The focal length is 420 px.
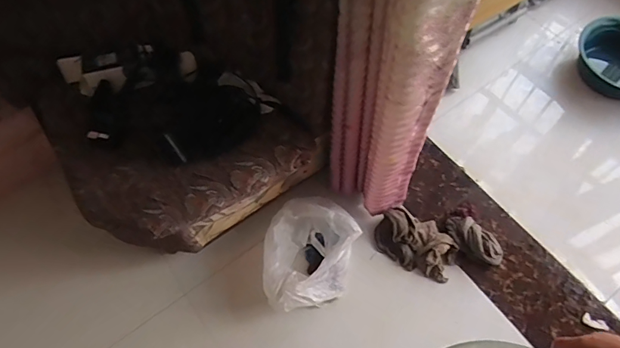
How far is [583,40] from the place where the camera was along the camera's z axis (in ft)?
5.705

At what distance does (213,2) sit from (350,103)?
39.6cm

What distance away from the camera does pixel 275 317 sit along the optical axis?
125.6cm

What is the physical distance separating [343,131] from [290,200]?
35.2 centimetres

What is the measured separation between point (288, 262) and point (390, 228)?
1.125 feet

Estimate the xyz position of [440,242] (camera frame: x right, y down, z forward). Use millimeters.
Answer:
(415, 218, 1321)

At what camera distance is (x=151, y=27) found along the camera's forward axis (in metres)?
1.103

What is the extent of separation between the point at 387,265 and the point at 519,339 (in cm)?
43.4

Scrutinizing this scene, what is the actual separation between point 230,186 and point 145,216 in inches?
8.43

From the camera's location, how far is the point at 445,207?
4.688ft

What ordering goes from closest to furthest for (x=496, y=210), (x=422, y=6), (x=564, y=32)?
(x=422, y=6) < (x=496, y=210) < (x=564, y=32)

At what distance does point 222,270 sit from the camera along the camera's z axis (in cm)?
131.2

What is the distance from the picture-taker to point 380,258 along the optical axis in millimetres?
1321

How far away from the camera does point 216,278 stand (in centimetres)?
130.1

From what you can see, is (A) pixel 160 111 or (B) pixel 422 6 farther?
(A) pixel 160 111

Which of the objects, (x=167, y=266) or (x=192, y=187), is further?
(x=167, y=266)

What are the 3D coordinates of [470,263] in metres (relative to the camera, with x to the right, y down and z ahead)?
(0.506, 0.281, 1.313)

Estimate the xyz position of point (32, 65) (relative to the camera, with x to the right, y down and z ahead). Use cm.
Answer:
(-75.1, -29.3, 112.8)

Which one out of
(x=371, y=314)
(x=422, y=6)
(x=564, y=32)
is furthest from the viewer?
(x=564, y=32)

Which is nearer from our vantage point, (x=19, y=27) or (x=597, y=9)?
(x=19, y=27)

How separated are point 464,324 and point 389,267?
26.8cm

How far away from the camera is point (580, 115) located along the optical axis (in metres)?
2.028

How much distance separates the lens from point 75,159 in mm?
1073
